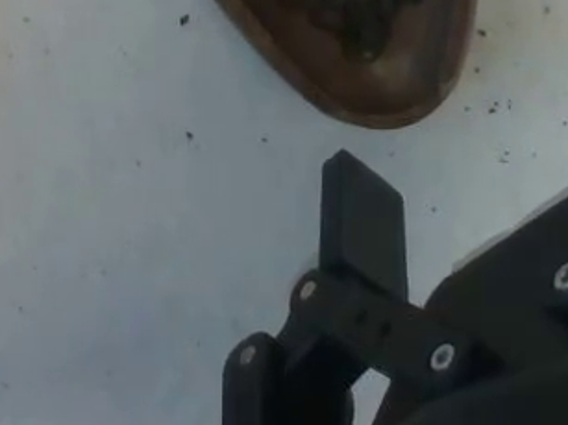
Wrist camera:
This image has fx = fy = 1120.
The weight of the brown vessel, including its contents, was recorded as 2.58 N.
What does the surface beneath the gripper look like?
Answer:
It is a pale, whitish surface scattered with small dark specks.
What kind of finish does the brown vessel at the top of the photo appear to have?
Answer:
The brown vessel appears to have a smooth, glossy finish.
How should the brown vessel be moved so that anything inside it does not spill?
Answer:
Keep it level and move slowly.
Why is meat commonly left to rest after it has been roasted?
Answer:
Resting allows the meat to retain more of its juices when it is carved.
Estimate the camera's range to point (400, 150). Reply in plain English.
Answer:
Point (400, 150) lies at roughly 35.5 cm from the camera.
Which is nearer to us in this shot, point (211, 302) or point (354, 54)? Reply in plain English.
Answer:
Measured from the camera, the closer of point (211, 302) and point (354, 54) is point (354, 54).
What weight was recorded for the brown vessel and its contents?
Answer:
The recorded weight was 2.58 N.
